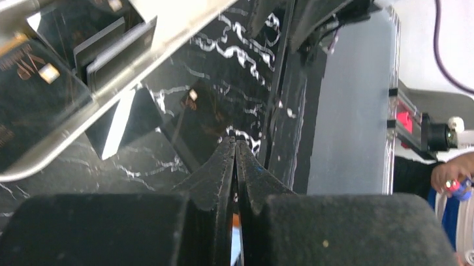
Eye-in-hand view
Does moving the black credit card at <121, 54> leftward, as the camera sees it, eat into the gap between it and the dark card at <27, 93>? yes
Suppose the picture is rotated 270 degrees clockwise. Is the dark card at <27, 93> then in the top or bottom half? bottom
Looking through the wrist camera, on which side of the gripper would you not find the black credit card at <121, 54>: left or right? right
